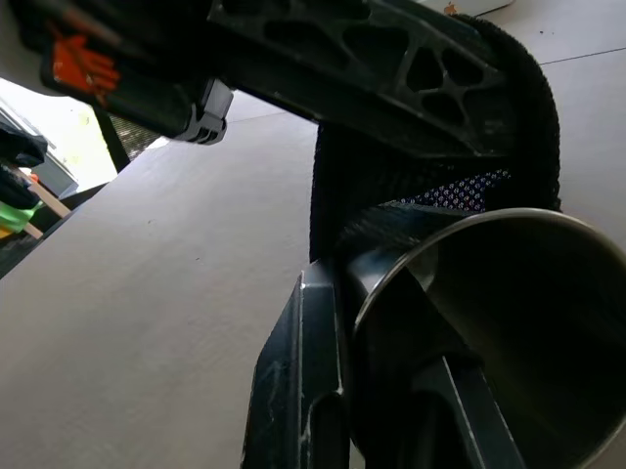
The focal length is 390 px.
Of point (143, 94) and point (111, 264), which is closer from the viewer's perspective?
point (143, 94)

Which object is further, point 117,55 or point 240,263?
point 240,263

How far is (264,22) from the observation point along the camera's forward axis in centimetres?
6.3

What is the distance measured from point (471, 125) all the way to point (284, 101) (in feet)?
0.114

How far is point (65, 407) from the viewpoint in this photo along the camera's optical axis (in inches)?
8.30

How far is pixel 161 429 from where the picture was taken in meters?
0.167

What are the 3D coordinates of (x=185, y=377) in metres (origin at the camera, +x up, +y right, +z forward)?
(-0.067, -0.058, 0.182)

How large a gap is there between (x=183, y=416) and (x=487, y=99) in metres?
0.165

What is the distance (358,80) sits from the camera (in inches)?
2.56

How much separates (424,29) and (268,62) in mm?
27

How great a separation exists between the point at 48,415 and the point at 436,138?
250mm

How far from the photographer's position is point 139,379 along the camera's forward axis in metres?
0.198

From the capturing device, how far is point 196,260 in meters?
0.253

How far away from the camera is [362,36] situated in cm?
6.5

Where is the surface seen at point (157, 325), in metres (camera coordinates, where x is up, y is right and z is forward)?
(-0.052, -0.087, 0.223)

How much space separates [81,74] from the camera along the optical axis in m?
0.069

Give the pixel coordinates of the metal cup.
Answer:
[509,323]
